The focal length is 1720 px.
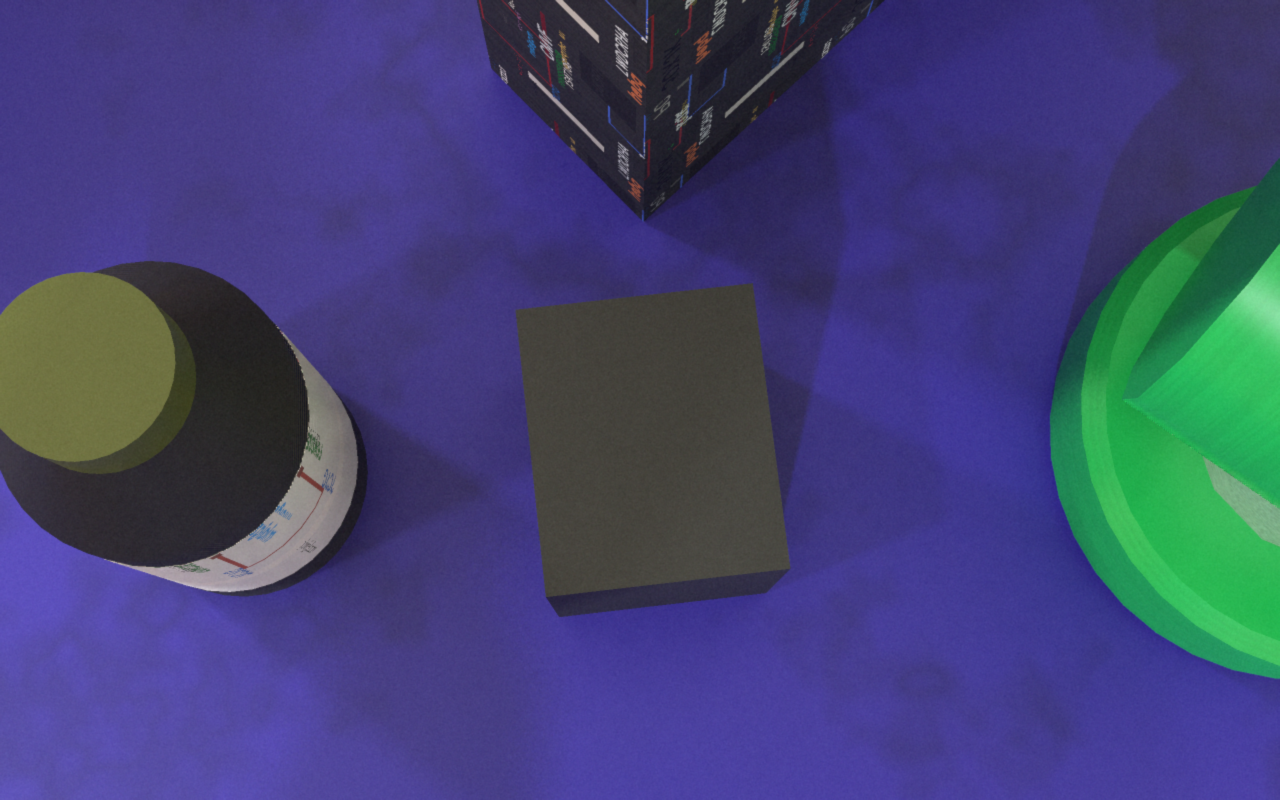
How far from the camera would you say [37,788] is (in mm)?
371

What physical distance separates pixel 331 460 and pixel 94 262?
0.309 ft

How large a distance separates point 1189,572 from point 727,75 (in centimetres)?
13.6

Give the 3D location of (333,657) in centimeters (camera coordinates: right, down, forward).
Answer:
(-6.7, 5.6, 37.6)

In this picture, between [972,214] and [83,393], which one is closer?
[83,393]

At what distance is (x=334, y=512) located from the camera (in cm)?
35.5

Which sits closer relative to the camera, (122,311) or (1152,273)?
(122,311)

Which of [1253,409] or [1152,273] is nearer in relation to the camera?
[1253,409]

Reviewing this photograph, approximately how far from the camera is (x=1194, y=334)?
0.283m

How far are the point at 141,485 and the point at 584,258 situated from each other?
138 millimetres

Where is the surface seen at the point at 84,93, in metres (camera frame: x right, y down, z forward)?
(-0.129, -0.071, 0.400)

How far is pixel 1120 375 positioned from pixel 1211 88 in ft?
0.296

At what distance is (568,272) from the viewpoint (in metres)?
0.392

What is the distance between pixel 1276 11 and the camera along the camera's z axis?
1.329ft

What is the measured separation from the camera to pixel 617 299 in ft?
1.080

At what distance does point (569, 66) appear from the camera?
343 millimetres

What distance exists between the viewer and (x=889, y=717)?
0.374 m

